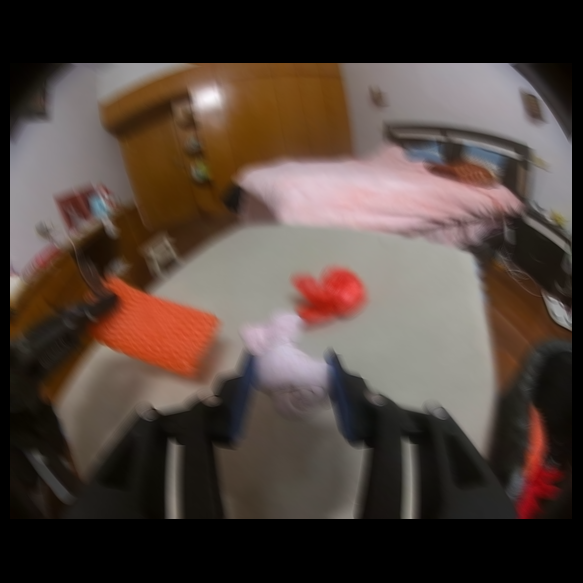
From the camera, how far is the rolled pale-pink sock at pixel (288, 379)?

9.8 cm

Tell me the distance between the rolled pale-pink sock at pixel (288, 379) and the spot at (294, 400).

1.1 cm

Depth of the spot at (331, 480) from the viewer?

11.6 cm

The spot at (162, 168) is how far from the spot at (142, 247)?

191.5 cm

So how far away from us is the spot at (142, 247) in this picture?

169.4 cm

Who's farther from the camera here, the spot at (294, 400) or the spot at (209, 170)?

the spot at (209, 170)

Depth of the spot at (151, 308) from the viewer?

16.6 cm

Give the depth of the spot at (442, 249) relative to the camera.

32.5 cm

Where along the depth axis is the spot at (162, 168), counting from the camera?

250.9 cm

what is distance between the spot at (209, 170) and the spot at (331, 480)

323.2 cm

